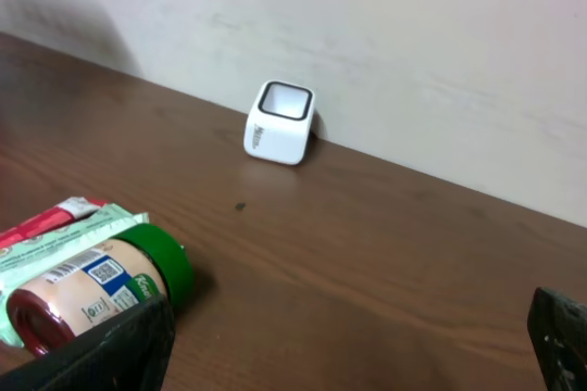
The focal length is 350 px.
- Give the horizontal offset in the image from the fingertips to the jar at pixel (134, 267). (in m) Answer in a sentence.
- In the left-right direction, the jar at pixel (134, 267) is displaced from the claw by 0.134 metres left.
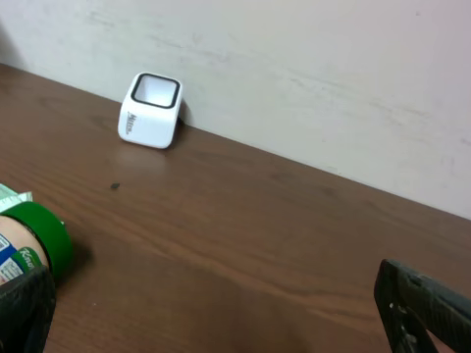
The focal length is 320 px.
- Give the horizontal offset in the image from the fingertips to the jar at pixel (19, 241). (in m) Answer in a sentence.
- In the left-right direction, the jar at pixel (19, 241) is displaced from the claw by 0.133 metres left.
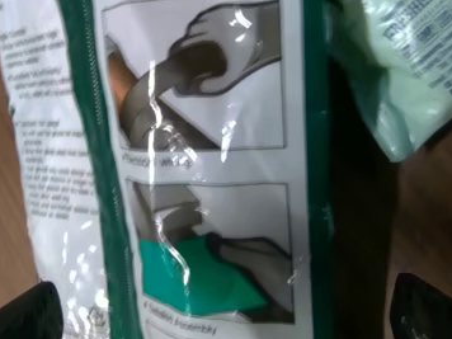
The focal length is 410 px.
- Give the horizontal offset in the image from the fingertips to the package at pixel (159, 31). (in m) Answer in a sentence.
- In the left-right direction, the package at pixel (159, 31) is displaced from the claw by 0.015 metres left.
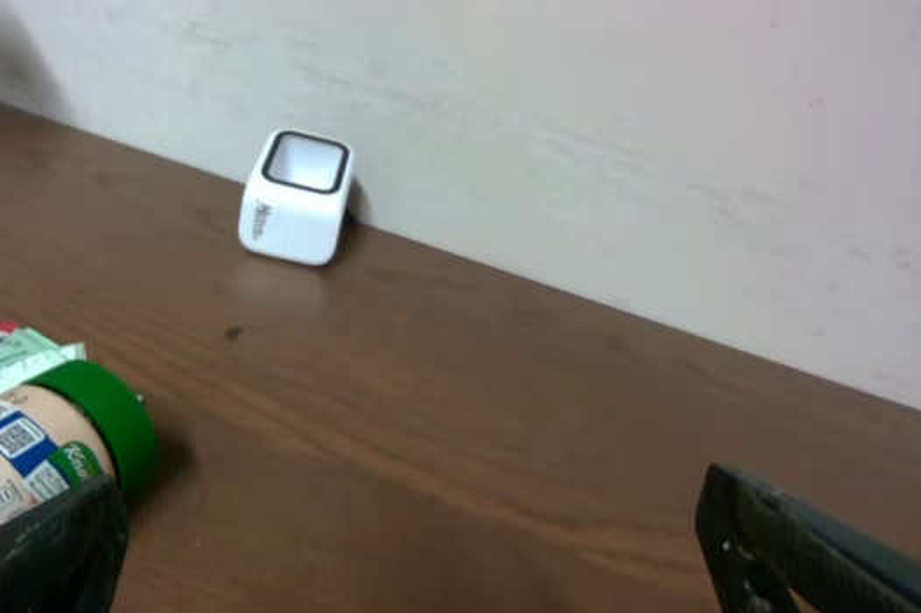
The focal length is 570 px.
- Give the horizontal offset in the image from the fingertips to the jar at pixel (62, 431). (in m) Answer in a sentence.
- In the left-right direction, the jar at pixel (62, 431) is displaced from the claw by 0.133 metres left.
